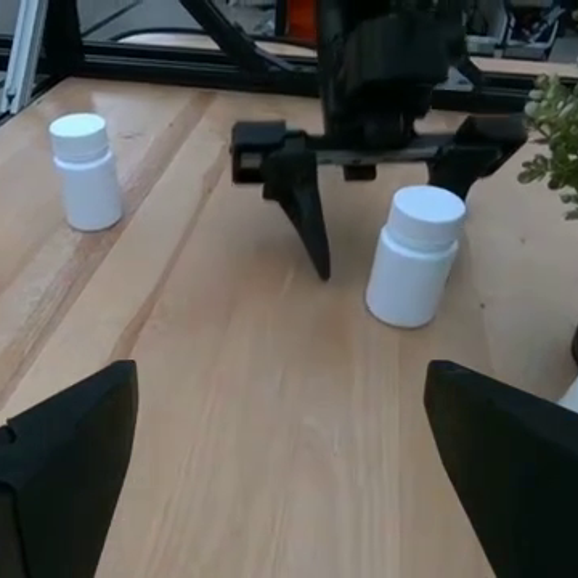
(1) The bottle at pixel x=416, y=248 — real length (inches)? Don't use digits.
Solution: three inches
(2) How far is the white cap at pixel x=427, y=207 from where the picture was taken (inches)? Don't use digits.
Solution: ten inches
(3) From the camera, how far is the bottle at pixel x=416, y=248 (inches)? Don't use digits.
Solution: ten inches
